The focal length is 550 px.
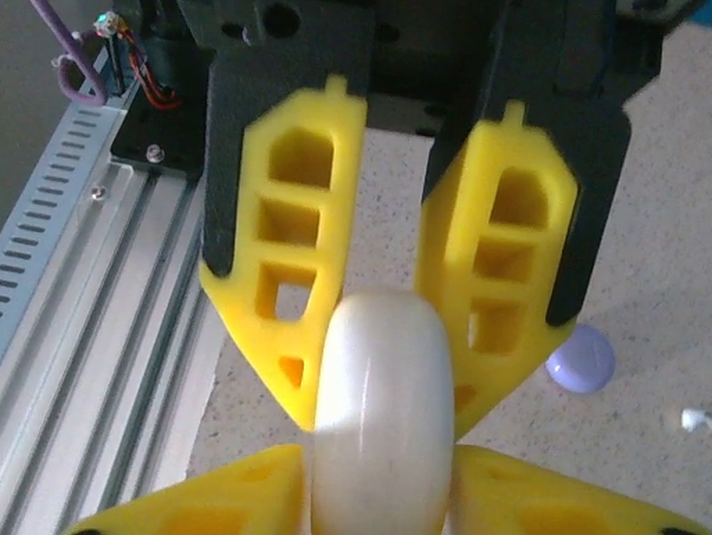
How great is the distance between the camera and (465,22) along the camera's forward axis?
0.10 meters

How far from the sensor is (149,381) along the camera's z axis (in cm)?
35.2

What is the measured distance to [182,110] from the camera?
0.44 meters

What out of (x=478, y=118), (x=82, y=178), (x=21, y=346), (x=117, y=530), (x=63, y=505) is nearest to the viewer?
(x=117, y=530)

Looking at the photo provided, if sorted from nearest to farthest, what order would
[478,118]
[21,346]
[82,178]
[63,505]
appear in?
[478,118], [63,505], [21,346], [82,178]

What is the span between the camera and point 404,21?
0.10 metres

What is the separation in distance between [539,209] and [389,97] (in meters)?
0.05

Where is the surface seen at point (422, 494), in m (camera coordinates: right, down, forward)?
(0.009, 0.030, 0.072)

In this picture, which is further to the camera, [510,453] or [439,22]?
[510,453]

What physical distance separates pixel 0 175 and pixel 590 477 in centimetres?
47.2

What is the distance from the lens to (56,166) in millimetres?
415

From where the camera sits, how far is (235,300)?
0.10m

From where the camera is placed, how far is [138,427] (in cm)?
33.9

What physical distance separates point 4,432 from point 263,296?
1.034ft

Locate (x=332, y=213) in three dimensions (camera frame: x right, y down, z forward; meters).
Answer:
(-0.004, -0.009, 0.093)

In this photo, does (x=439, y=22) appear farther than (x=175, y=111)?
No

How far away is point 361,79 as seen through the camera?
0.09 metres

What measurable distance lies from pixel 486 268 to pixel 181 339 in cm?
30.5

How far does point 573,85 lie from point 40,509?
13.96 inches

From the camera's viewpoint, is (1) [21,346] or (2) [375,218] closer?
(1) [21,346]

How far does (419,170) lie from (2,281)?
31.8 centimetres

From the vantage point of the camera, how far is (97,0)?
501 millimetres

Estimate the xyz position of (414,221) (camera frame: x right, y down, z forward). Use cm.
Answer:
(4.6, -3.6, 43.1)
